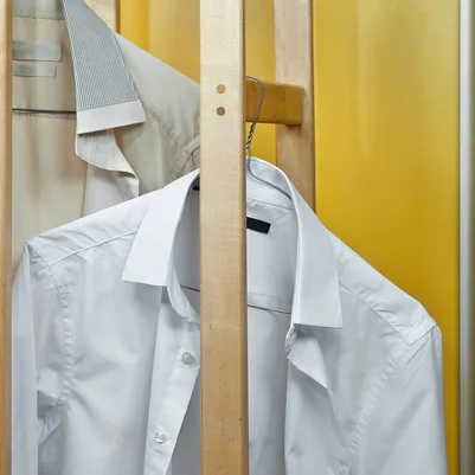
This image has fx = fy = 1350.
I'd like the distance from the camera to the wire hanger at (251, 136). 1.61 metres.
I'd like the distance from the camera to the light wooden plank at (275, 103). 1.62 metres.
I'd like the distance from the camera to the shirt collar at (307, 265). 1.44 metres.
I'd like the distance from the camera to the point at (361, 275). 1.48 metres.
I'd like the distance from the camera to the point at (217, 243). 1.34 metres.
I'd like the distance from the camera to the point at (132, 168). 1.62 metres.
